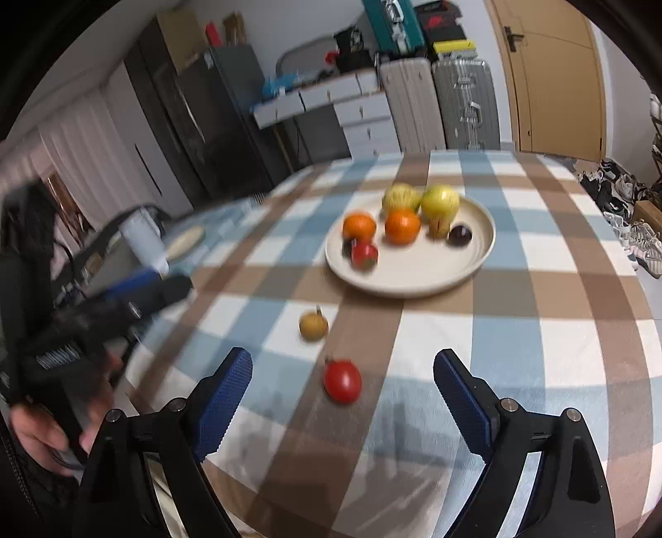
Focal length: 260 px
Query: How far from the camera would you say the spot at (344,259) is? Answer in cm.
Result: ~30.9 centimetres
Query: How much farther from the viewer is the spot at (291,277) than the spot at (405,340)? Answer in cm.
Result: ~11.3 centimetres
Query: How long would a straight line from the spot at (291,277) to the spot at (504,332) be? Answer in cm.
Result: ~25.7 centimetres
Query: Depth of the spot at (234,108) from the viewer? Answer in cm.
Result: ~153.9 centimetres
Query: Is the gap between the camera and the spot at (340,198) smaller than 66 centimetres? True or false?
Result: true
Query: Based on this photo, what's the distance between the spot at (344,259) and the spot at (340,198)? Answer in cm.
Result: ~20.6 centimetres
